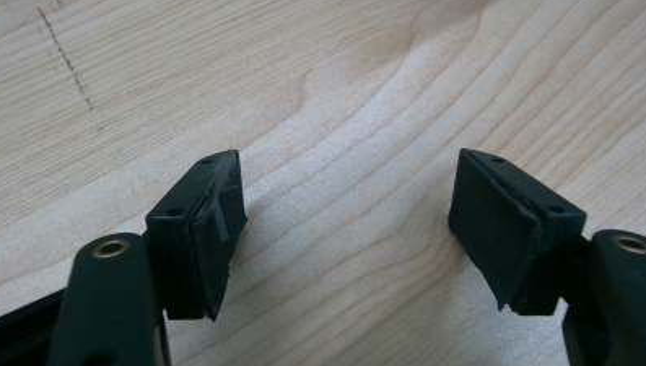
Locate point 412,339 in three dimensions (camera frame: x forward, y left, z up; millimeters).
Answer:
(98, -25, -44)

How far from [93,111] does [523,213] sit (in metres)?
0.144

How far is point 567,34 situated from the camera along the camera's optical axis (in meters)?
0.151

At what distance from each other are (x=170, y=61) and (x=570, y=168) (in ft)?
0.513

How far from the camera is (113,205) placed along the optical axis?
0.115 metres

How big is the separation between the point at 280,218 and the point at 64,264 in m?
0.067

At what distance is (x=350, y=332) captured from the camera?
0.099 meters

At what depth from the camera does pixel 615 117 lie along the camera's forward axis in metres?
0.132

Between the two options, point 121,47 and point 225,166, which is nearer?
point 225,166

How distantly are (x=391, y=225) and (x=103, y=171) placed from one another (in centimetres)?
9.9

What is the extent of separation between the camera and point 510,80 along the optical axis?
14.0 centimetres

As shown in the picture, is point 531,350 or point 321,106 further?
point 321,106

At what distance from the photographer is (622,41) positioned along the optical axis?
5.82 inches

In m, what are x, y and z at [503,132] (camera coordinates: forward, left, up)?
(0.129, -0.066, 0.019)

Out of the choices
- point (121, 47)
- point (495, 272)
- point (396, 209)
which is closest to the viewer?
point (495, 272)

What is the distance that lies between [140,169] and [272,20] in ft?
0.276

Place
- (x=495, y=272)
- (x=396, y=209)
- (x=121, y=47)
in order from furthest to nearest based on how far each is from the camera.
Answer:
(x=121, y=47) > (x=396, y=209) > (x=495, y=272)

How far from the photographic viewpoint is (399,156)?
4.88 inches

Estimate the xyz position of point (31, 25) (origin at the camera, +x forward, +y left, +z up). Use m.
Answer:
(0.151, 0.124, 0.067)

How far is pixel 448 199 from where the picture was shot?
11.7 centimetres

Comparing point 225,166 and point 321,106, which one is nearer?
point 225,166

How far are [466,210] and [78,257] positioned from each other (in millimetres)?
85

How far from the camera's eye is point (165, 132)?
0.420ft
